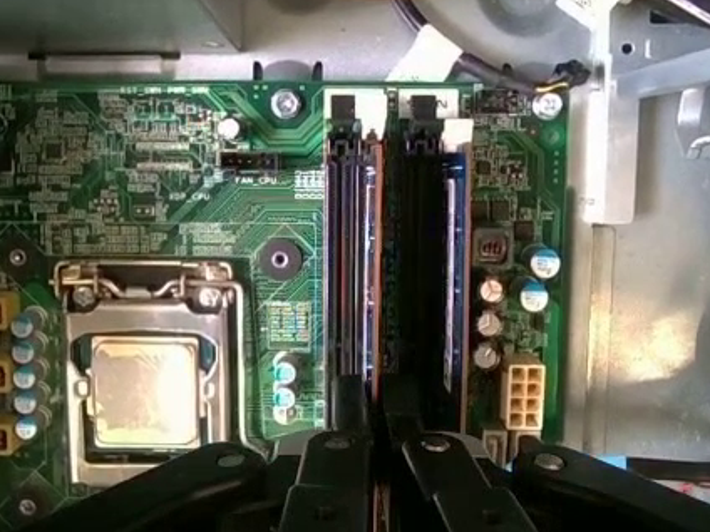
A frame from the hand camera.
Input: At what distance from the camera does the socket at (141, 390) appear?
[A] 187 mm [B] 476 mm [C] 117 mm [D] 298 mm
Output: A
Input: How long would a straight line from the socket at (141, 390) to the dark ram at (412, 281) be?
[A] 168 mm [B] 83 mm
Output: B
Input: Hey, which is nearer the camera, the spot at (690, 122) or the dark ram at (412, 281)?
[A] the spot at (690, 122) [B] the dark ram at (412, 281)
Output: B
Input: Work out which of the spot at (690, 357) and the green board at (188, 161) is closer to the camera.
[A] the green board at (188, 161) [B] the spot at (690, 357)
Output: A
Input: Depth estimate for the white plug at (518, 397), please.
[A] 185 mm [B] 259 mm
Output: A
